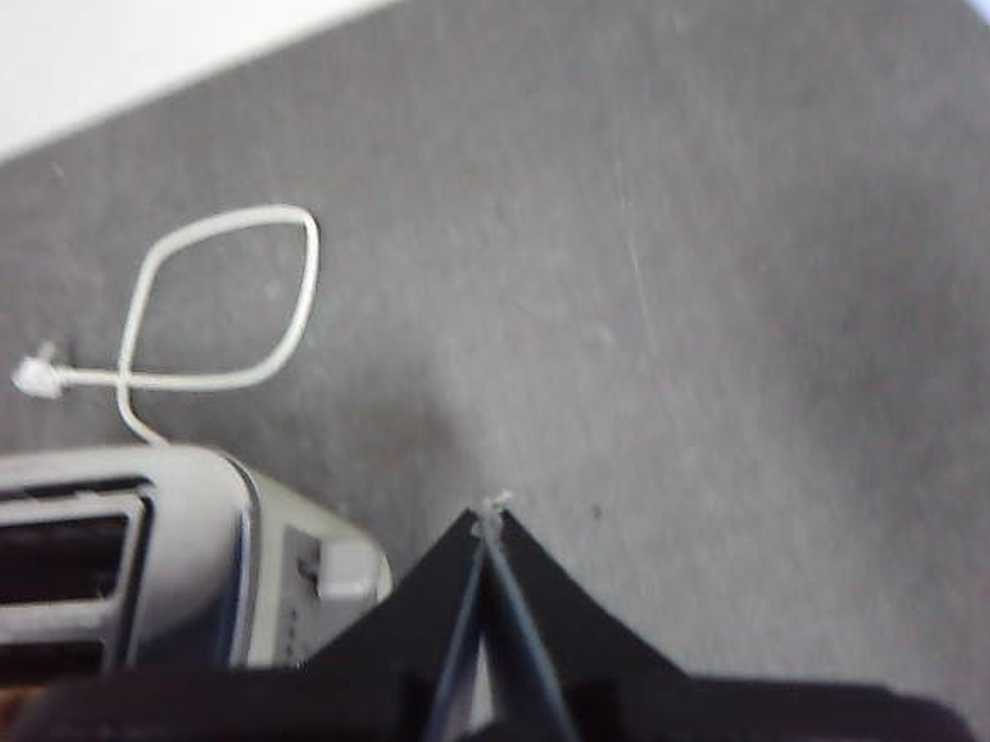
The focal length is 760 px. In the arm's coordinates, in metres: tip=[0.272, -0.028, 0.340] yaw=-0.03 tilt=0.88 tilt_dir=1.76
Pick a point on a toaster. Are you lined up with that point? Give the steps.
Toaster: pixel (106, 557)
Going straight down, the gripper lands at: (652, 697)
Error right in the image: about -0.214 m
Error up in the image: about 0.045 m
Image right, in the arm's axes = (cos(yaw), sin(yaw)) = (cos(-0.03), sin(-0.03)) = (1.000, -0.030)
Image up, in the arm's axes = (-sin(yaw), cos(yaw)) = (0.030, 1.000)
Move = error right * image right + error up * image up = -0.214 * (1.000, -0.030) + 0.045 * (0.030, 1.000) = (-0.213, 0.051) m
New position = tip + move = (0.272, -0.028) + (-0.213, 0.051) = (0.059, 0.023) m
Distance to move = sqrt((-0.213)^2 + 0.051^2) = 0.219 m
Lined up (within 0.02 m)? 0.219 >= 0.02, so no
